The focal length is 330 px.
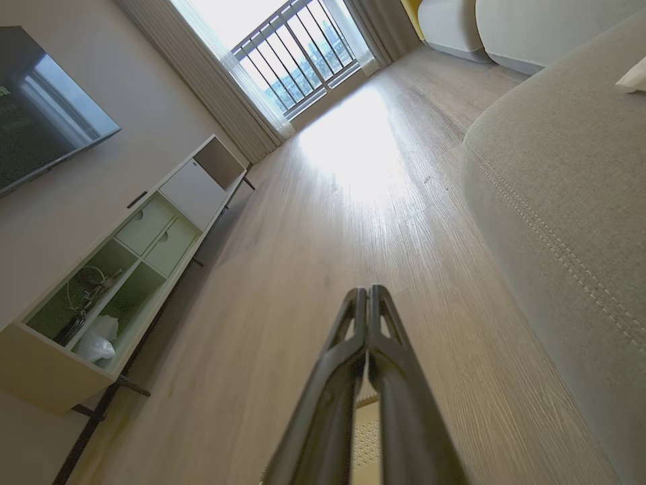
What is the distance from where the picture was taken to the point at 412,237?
957 mm

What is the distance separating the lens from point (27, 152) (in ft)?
5.515

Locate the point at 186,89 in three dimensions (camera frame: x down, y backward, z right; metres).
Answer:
(-1.472, -3.371, -1.305)

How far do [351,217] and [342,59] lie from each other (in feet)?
8.896

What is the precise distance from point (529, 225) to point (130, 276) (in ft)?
5.614

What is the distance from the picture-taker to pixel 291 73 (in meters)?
3.478

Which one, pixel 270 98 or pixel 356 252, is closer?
pixel 356 252

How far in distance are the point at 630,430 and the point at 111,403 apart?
5.972ft

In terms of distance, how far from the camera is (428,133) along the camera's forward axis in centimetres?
142.5

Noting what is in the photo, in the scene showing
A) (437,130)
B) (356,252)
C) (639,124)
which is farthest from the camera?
(437,130)

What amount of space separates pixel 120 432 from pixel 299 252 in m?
0.907

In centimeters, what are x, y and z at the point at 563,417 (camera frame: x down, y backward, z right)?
(24.6, -42.5, 33.5)

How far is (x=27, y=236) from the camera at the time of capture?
1572 mm

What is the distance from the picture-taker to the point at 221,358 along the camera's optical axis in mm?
1179

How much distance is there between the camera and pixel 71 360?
1.169m

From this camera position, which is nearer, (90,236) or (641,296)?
(641,296)

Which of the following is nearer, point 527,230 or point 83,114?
point 527,230

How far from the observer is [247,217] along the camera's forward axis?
7.543 ft

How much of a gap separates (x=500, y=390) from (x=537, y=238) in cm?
36.1

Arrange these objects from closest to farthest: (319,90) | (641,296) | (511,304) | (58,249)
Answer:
(641,296)
(511,304)
(58,249)
(319,90)

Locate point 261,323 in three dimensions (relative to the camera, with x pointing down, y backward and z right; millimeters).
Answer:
(277, -1174, -205)

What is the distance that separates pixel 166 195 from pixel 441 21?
1.735 metres

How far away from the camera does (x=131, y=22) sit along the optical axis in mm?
3131
